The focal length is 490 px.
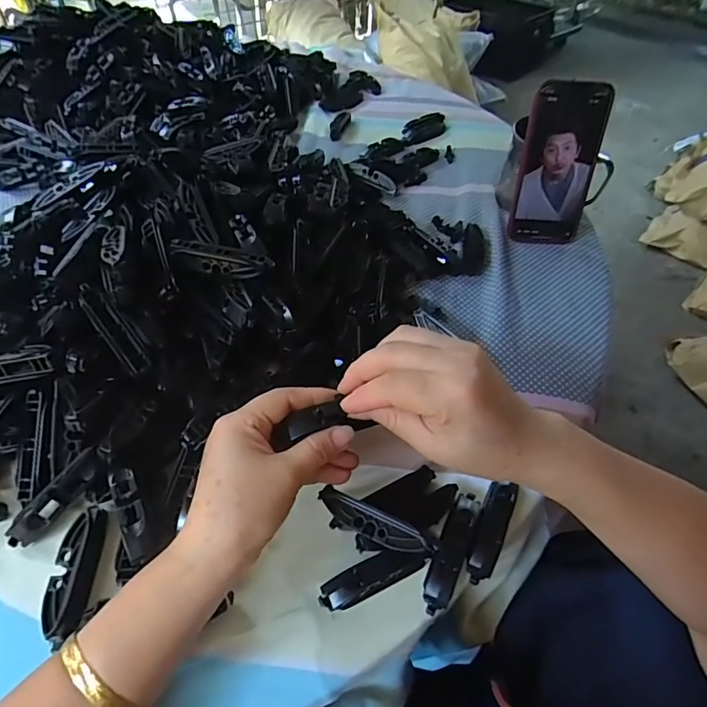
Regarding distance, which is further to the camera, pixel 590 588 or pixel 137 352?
pixel 590 588

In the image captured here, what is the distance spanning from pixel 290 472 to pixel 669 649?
0.286 metres

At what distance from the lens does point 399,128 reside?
0.726 metres

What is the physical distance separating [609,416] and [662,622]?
1.114 m

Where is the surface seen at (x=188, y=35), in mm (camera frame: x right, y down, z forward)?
(-273, -528, 807)

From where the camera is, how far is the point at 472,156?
686 millimetres

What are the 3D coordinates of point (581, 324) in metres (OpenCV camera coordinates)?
(0.223, -0.029, 0.476)

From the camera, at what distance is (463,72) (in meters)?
2.259

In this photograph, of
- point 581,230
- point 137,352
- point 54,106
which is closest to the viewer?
point 137,352

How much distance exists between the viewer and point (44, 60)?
0.683 metres

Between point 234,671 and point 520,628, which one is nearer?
point 234,671

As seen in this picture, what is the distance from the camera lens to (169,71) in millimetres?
708

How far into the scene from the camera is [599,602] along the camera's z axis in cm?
38.5

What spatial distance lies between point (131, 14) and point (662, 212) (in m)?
2.149

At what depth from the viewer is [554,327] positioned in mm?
469

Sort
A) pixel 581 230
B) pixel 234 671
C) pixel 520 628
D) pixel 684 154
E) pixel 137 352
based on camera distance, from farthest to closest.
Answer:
pixel 684 154 → pixel 581 230 → pixel 520 628 → pixel 137 352 → pixel 234 671

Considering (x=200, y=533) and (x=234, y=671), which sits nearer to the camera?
(x=200, y=533)

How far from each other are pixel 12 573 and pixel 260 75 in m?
0.736

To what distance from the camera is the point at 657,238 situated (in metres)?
1.946

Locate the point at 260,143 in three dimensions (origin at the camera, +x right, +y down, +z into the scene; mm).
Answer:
(-103, -235, 543)

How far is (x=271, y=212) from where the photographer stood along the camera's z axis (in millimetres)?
427

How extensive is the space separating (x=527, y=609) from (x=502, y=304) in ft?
0.948

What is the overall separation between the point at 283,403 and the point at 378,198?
41.3 cm
